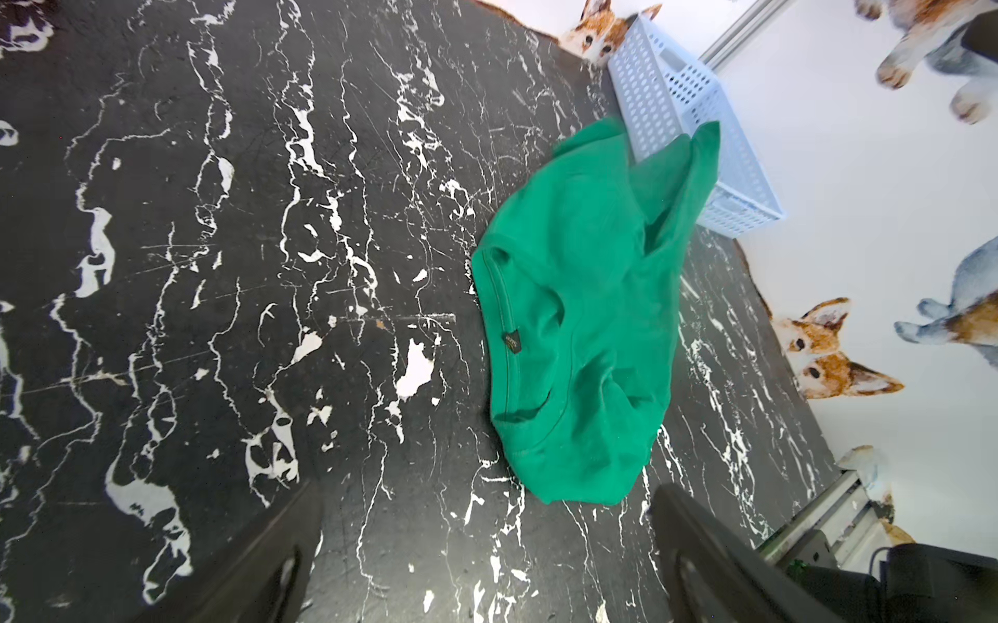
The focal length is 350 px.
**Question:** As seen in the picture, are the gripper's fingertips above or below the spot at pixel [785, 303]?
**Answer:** Below

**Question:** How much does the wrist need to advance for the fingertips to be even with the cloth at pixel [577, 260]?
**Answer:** 0.259 meters

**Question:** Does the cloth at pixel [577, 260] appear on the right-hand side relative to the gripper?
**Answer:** Yes

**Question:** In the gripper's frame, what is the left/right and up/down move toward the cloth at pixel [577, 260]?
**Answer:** 0.086 meters to the right; 0.030 meters down

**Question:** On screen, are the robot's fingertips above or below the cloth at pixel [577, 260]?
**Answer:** Below

